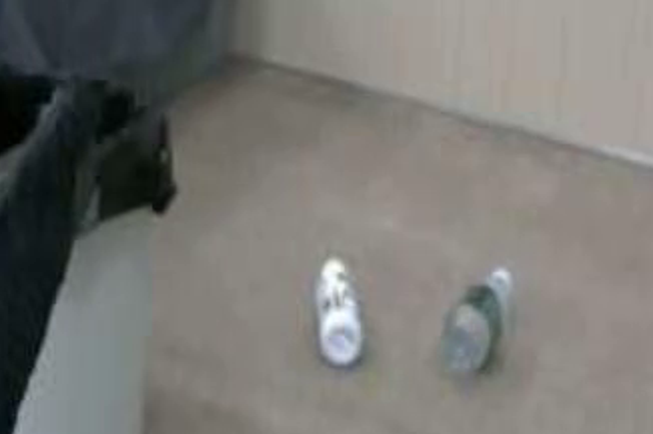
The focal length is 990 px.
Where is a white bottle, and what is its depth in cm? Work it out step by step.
Location: (337, 307)
Edge pixels: (334, 258), (343, 366)
Apparent size = sqrt((343 - 334)**2 + (366 - 258)**2) = 108 px
Real size ~ 12.2 cm
Depth = focal length * real size / apparent size = 990 * 12.2 / 108 = 111.8 cm
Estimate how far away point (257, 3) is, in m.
1.931
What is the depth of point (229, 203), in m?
1.436
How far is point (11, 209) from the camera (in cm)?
9.9
